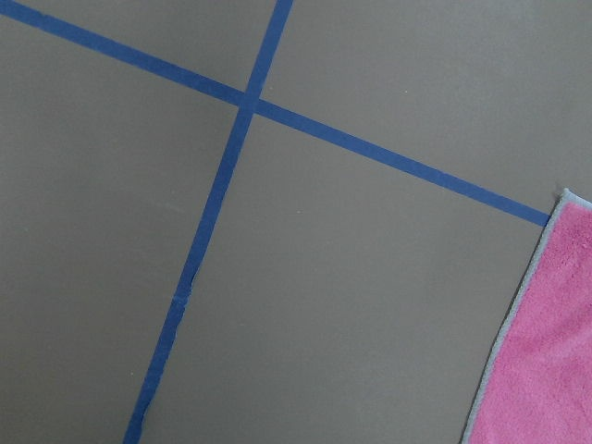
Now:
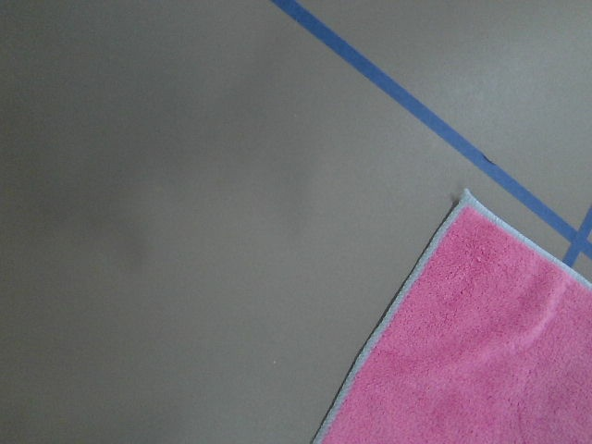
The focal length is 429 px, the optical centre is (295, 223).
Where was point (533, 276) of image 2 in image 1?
out of view
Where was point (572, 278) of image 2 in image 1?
out of view
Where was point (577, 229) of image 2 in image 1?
out of view
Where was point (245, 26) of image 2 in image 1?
[404, 208]
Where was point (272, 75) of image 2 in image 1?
[433, 239]
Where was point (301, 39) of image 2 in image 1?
[449, 201]
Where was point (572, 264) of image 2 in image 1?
out of view
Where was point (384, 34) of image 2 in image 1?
[514, 171]
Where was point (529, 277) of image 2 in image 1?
out of view
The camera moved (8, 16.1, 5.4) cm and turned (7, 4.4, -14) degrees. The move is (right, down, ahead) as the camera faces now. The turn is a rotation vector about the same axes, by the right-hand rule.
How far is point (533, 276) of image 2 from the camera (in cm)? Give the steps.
Same point in image 1: out of view, so can't triangulate
Estimated depth ≈ 30.6 cm
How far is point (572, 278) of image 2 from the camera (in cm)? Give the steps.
Same point in image 1: out of view, so can't triangulate
Estimated depth ≈ 31.4 cm
